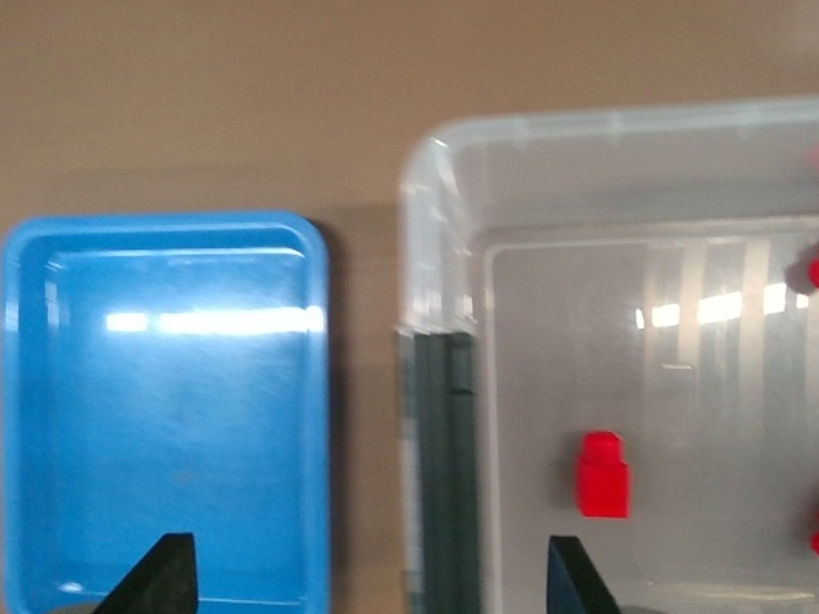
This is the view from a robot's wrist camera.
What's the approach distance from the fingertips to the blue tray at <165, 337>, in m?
0.323

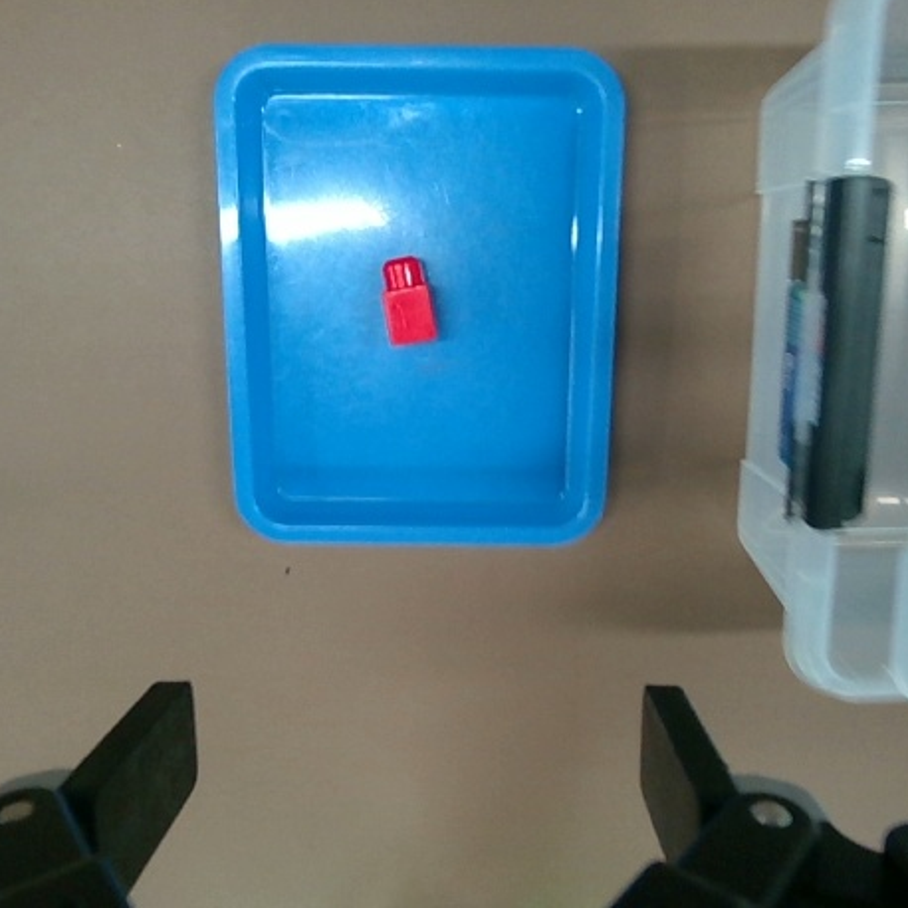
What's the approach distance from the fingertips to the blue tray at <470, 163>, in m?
0.382

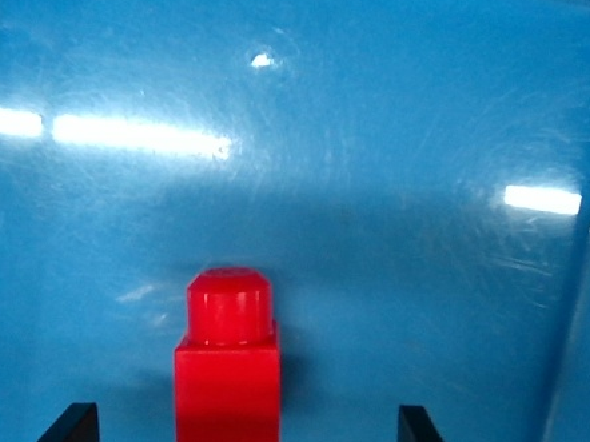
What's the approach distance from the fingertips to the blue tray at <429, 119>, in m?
0.020

